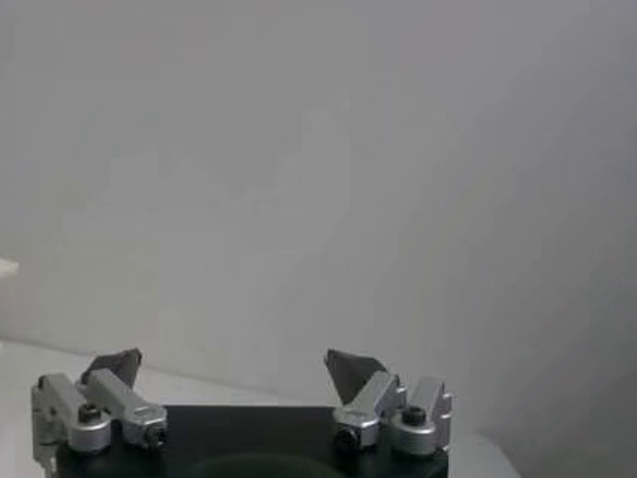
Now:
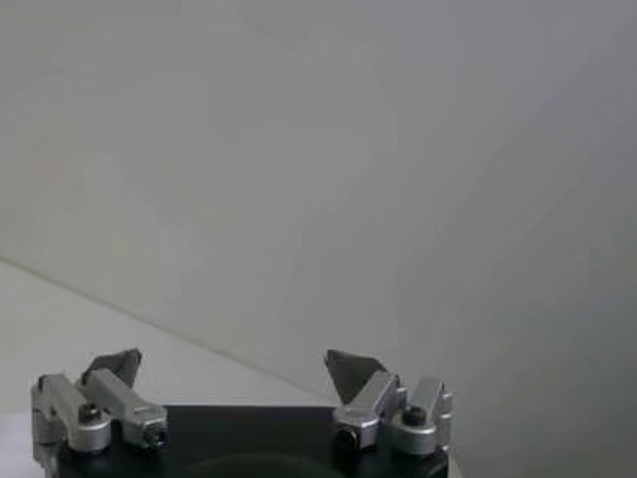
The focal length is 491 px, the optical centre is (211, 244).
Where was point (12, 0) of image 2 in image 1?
[29, 129]
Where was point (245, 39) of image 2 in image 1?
[234, 122]
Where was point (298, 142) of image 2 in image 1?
[297, 197]
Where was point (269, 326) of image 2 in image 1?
[309, 357]
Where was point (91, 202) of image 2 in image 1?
[131, 283]
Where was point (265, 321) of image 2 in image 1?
[304, 354]
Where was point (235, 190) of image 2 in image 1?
[253, 247]
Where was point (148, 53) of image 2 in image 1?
[154, 148]
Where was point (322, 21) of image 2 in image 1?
[294, 95]
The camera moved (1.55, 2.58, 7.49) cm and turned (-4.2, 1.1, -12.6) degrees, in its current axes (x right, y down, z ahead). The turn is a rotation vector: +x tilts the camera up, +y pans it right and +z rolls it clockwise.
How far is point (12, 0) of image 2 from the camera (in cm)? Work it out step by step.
Same point in image 1: (29, 129)
Lens distortion: small
Corrected for the turn = (29, 129) rotated by (4.2, -1.1, 12.6) degrees = (48, 50)
Shift in y = 50 - 0 = 50 px
Pixels from centre = 50 - 244 = -194 px
Depth = (focal length * move down - pixels from centre * move ahead) / shift = (491 * 2.58 - (-194) * 7.49) / 50 = (1266.78 - (-1453.06)) / 50 = 2719.84 / 50 = 54.4 cm
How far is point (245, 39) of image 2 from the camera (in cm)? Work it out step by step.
Same point in image 1: (234, 122)
Lens distortion: small
Corrected for the turn = (234, 122) rotated by (4.2, -1.1, 12.6) degrees = (256, 91)
Shift in y = 91 - 39 = 52 px
Pixels from centre = 91 - 244 = -153 px
Depth = (focal length * move down - pixels from centre * move ahead) / shift = (491 * 2.58 - (-153) * 7.49) / 52 = (1266.78 - (-1145.97)) / 52 = 2412.75 / 52 = 46.4 cm
